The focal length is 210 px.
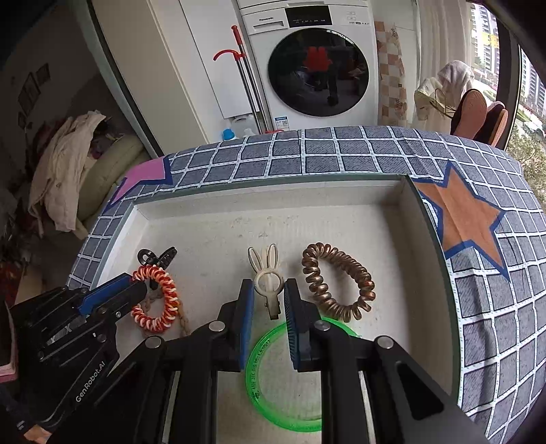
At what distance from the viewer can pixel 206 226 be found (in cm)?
20.0

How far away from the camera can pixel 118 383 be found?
0.133ft

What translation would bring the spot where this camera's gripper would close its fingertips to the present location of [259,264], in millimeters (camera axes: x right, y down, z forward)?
(-6, -15, 16)

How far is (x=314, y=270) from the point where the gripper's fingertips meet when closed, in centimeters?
3.2

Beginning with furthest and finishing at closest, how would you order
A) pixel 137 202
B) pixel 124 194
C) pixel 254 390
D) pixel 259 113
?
pixel 259 113, pixel 124 194, pixel 137 202, pixel 254 390

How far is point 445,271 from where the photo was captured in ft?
0.30

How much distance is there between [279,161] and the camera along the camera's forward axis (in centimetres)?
24.3

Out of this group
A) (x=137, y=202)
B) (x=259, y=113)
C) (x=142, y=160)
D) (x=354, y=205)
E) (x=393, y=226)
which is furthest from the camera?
(x=259, y=113)

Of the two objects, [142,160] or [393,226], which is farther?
[142,160]

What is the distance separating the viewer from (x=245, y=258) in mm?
169

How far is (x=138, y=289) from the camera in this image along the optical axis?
0.14 metres

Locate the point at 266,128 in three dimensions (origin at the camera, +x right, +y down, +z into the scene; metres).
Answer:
(-0.003, -0.582, 1.070)

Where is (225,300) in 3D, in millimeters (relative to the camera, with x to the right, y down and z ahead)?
(-31, 51, 151)

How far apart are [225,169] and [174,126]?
75.7 cm

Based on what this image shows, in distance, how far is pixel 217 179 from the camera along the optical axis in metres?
0.25

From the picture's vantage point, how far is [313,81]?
2.621 ft

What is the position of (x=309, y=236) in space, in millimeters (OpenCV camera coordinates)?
(34, 2, 168)

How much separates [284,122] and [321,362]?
3.819 ft

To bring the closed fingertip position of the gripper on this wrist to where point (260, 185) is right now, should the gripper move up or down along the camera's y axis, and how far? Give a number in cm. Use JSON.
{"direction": "up", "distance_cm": 7.7}

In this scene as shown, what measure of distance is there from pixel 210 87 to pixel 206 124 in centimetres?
27.1

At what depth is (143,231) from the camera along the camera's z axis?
22.4 centimetres

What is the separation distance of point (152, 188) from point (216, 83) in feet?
3.05

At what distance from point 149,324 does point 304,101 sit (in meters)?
1.10

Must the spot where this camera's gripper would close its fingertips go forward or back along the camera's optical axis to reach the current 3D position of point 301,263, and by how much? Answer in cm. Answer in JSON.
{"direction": "forward", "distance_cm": 2.6}

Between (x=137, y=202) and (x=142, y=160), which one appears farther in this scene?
(x=142, y=160)

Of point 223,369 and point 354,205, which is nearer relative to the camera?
point 223,369
